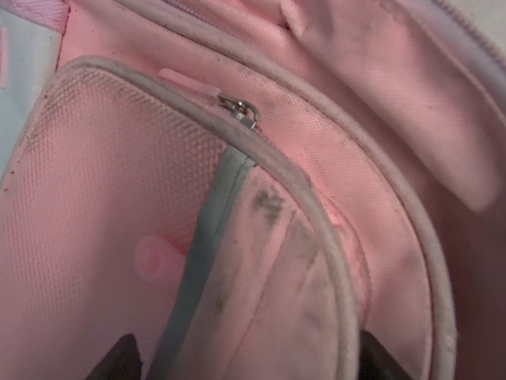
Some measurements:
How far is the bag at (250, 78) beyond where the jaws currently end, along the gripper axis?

roughly 2.8 cm

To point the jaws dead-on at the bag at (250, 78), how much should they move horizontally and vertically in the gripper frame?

0.3 cm to the right, 6.7 cm up

